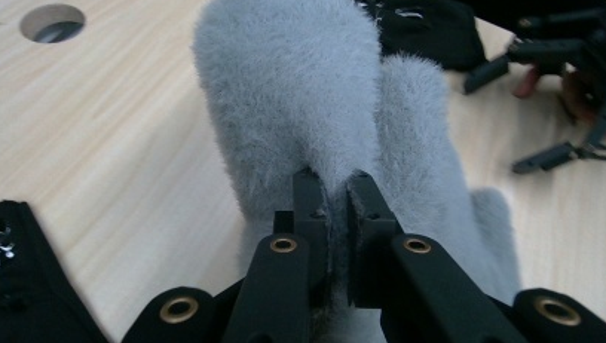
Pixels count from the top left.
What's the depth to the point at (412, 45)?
about 31.3 centimeters
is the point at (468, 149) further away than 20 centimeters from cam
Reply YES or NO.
YES
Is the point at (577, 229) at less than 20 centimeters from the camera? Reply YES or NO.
NO
